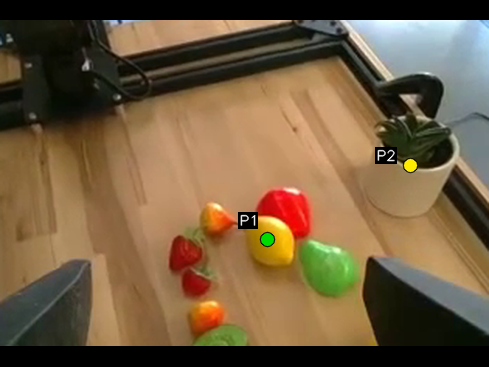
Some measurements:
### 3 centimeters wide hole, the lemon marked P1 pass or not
no

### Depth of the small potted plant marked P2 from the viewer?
48.1 centimeters

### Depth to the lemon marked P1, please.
47.1 centimeters

